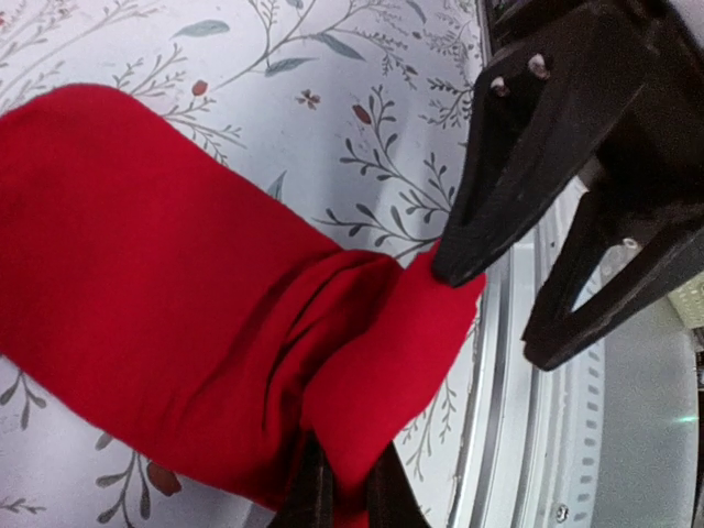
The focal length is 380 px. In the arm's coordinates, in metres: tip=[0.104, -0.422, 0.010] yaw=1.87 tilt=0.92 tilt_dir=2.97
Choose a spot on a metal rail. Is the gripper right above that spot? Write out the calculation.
Metal rail: at (506, 439)
Where the gripper would land: (328, 442)
Offset right in the picture ≈ 0.087 m
Offset up in the picture ≈ -0.011 m
Picture right, in the arm's axes = (cos(yaw), sin(yaw)) = (cos(1.87), sin(1.87)) = (-0.295, 0.956)
Picture up, in the arm's axes = (-sin(yaw), cos(yaw)) = (-0.956, -0.295)
Move = offset right × picture right + offset up × picture up = 0.087 × (-0.295, 0.956) + (-0.011) × (-0.956, -0.295) = (-0.015, 0.086) m
Goal = tip + move = (0.104, -0.422) + (-0.015, 0.086) = (0.089, -0.336) m
Length of the move = √((-0.015)² + 0.086²) = 0.087 m
Lined up (within 0.02 m)? 0.087 ≥ 0.02, so no
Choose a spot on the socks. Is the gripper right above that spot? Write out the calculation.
Socks: at (198, 330)
Where the gripper would land: (328, 442)
Offset right in the picture ≈ -0.040 m
Offset up in the picture ≈ 0.030 m
Picture right, in the arm's axes = (cos(yaw), sin(yaw)) = (cos(1.87), sin(1.87)) = (-0.295, 0.956)
Picture up, in the arm's axes = (-sin(yaw), cos(yaw)) = (-0.956, -0.295)
Move = offset right × picture right + offset up × picture up = -0.040 × (-0.295, 0.956) + 0.030 × (-0.956, -0.295) = (-0.017, -0.047) m
Goal = tip + move = (0.104, -0.422) + (-0.017, -0.047) = (0.087, -0.469) m
Length of the move = √((-0.017)² + (-0.047)²) = 0.050 m
Lined up (within 0.02 m)? 0.050 ≥ 0.02, so no
